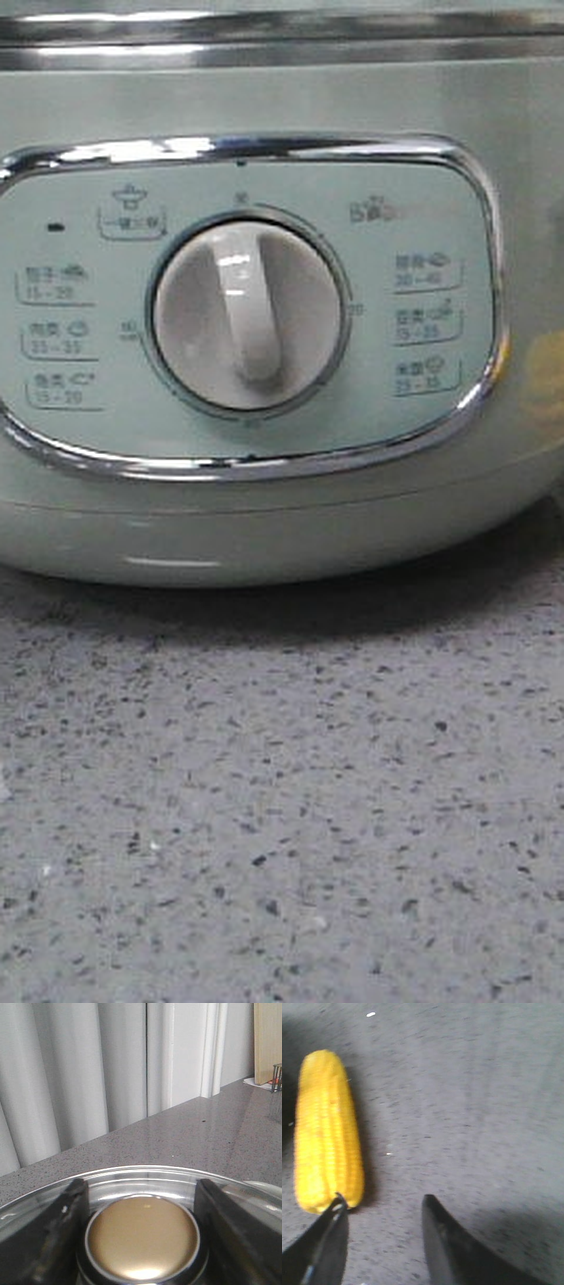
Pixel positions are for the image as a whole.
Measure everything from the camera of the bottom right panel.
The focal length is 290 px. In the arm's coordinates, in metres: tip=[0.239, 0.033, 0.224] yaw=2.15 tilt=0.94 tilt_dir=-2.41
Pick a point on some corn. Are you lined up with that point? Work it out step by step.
Corn: at (326, 1131)
Going straight down, the gripper lands at: (417, 1260)
Error right in the picture ≈ -0.056 m
Error up in the picture ≈ 0.087 m
Picture right, in the arm's axes = (cos(yaw), sin(yaw)) = (cos(2.15), sin(2.15)) = (-0.547, 0.837)
Picture up, in the arm's axes = (-sin(yaw), cos(yaw)) = (-0.837, -0.547)
Move = error right · picture right + error up · picture up = -0.056 · (-0.547, 0.837) + 0.087 · (-0.837, -0.547) = (-0.042, -0.094) m
Target = tip + move = (0.239, 0.033) + (-0.042, -0.094) = (0.197, -0.061) m
Length of the move = √((-0.042)² + (-0.094)²) = 0.103 m
Lined up (within 0.02 m)? 0.103 ≥ 0.02, so no
